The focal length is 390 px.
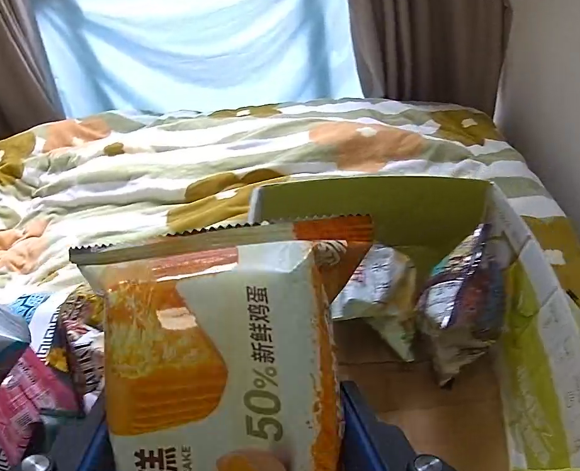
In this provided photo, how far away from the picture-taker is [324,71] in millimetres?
1458

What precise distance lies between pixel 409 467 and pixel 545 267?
11.38 inches

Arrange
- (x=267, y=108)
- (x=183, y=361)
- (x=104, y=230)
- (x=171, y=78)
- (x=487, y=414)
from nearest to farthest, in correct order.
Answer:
(x=183, y=361), (x=487, y=414), (x=104, y=230), (x=267, y=108), (x=171, y=78)

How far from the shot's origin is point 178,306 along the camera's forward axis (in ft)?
0.249

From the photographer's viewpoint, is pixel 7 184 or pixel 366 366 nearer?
pixel 366 366

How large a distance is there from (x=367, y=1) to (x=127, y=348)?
1345mm

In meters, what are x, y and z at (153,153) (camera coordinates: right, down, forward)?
(-0.389, -0.250, 1.065)

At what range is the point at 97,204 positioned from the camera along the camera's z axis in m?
0.952

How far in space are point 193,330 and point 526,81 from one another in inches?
54.85

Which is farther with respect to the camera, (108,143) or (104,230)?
(108,143)

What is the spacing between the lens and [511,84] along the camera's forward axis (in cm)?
115.1

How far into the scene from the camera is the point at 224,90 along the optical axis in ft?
4.856

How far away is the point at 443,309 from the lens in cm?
28.0

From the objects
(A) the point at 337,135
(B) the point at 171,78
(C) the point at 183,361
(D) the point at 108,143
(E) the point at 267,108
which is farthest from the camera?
(B) the point at 171,78

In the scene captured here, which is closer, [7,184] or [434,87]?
[7,184]

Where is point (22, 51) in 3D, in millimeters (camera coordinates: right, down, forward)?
(-976, -764, 1103)

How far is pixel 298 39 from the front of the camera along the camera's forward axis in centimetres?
137.3

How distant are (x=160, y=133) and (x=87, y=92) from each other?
0.656m

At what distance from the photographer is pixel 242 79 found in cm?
145.9

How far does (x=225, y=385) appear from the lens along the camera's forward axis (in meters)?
0.069

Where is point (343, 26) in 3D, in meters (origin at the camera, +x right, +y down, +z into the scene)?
(0.235, -0.819, 1.345)

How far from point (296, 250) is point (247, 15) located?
149.1 centimetres
